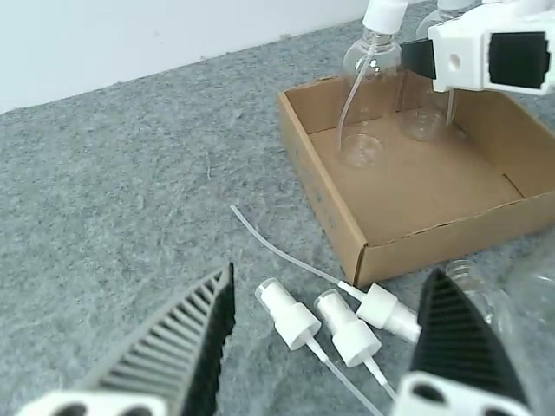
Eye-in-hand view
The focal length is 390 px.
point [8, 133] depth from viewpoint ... 42.6 cm
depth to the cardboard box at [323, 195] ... 28.1 cm
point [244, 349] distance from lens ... 25.9 cm
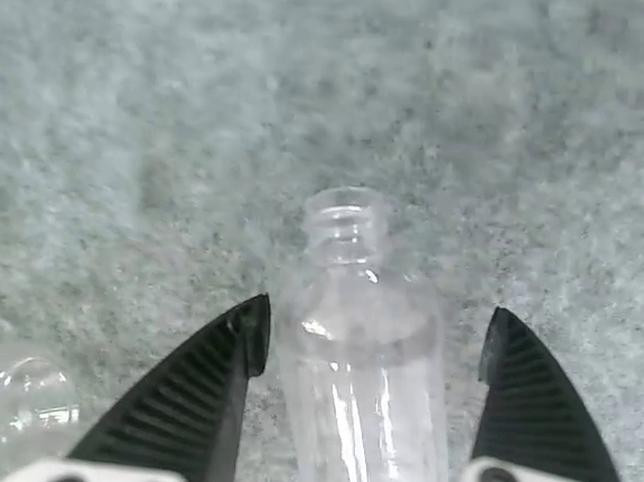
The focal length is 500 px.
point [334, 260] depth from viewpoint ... 13.5 cm
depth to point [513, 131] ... 12.7 cm
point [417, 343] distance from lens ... 14.4 cm
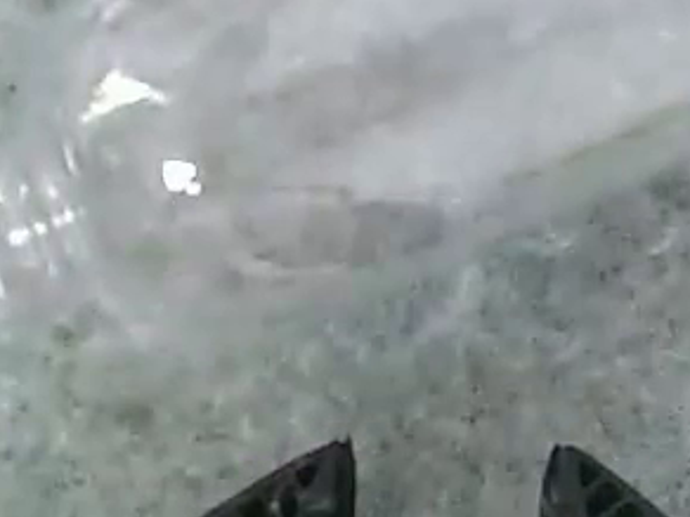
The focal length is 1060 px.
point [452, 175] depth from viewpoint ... 13.9 cm
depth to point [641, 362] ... 13.9 cm
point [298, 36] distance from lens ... 14.0 cm
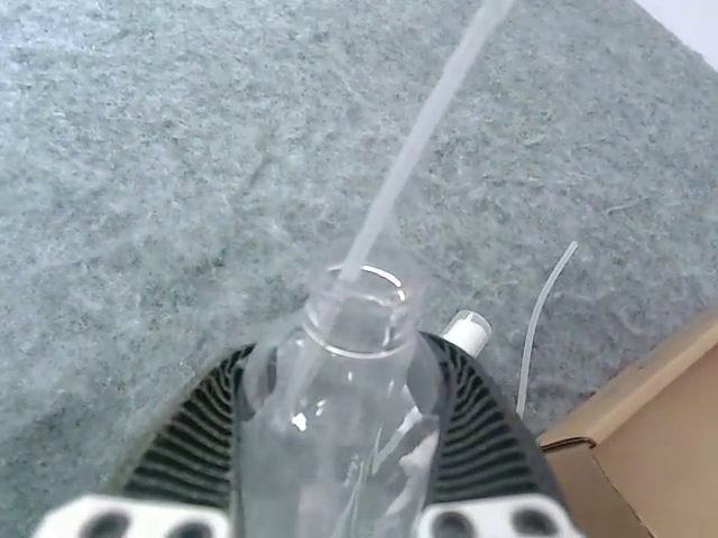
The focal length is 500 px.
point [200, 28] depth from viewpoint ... 28.5 cm
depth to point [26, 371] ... 19.3 cm
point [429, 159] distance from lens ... 28.1 cm
